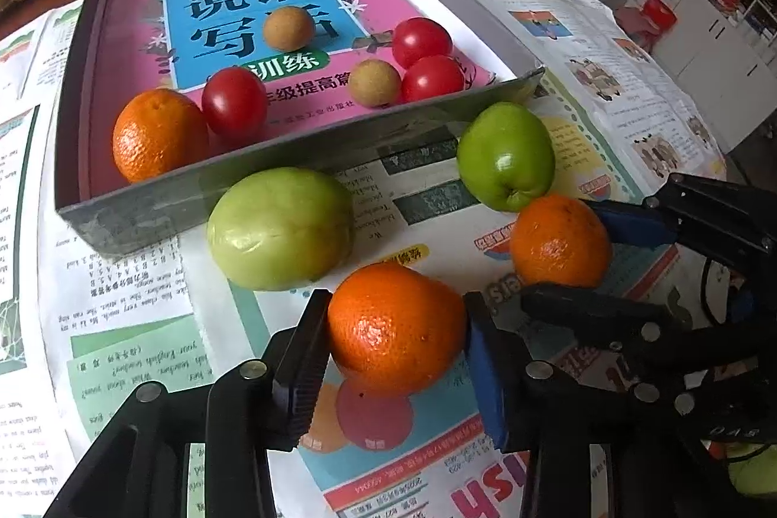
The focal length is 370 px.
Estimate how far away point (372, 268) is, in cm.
10.7
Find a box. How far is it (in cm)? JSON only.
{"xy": [117, 57], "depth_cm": 15.1}
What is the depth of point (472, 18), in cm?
20.3
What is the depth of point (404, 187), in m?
0.164
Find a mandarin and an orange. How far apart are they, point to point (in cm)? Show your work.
Mandarin: at (560, 243), depth ~ 11.9 cm
Orange: at (396, 323), depth ~ 9.3 cm
Difference across the image ~ 6.0 cm
Depth difference = 11.9 - 9.3 = 2.6 cm
Distance = sqrt(difference across the image**2 + depth difference**2) = sqrt(6.0**2 + 2.6**2) = 6.5 cm
